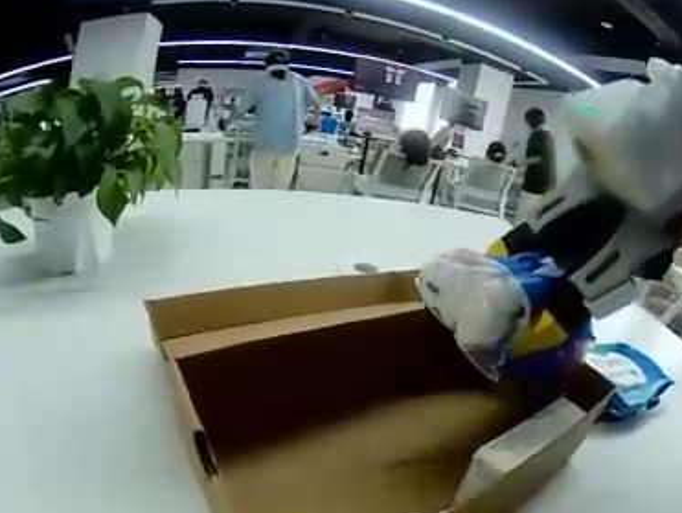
How far into the scene is the spot at (219, 81), counting from the camera (centimetres)? Digits only.
538.6
Tell me whether the spot at (659, 79) is closer to the camera than the spot at (311, 392). (yes/no)
yes
So how far away from us is the soft blue-and-white plastic pack located at (499, 304) in this picture (centimetres)? Digits only.
20.0
Work out whether the spot at (258, 256) or the spot at (442, 453) is the more distant one.
spot at (258, 256)
For this image, determine the depth of the spot at (324, 142). Give it in centimetres. Digits only.
305.1
For this image, determine the depth of the spot at (375, 70). Give it in centimetres. Digits only.
289.7
